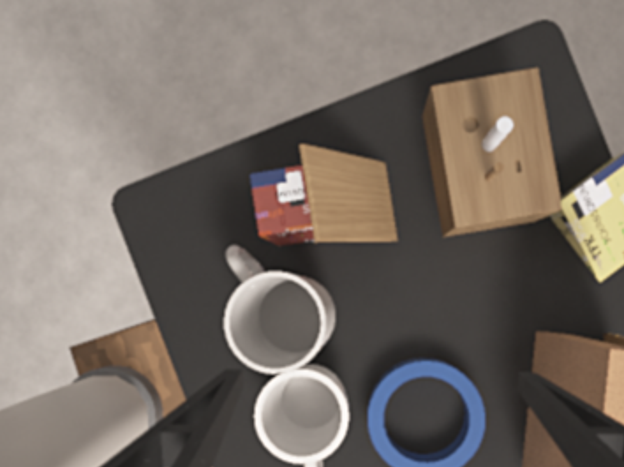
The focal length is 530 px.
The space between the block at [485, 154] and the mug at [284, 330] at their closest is 11.7 cm.
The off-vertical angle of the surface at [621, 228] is 66 deg.
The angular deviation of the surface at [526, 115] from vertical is 90 deg.
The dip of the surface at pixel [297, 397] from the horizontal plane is 0 deg.
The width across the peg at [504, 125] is 1.1 cm.
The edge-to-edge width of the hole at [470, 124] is 1.3 cm.
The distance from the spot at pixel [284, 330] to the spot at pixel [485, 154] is 23.2 cm.
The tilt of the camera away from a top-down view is 9 deg.
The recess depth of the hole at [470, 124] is 0.6 cm.
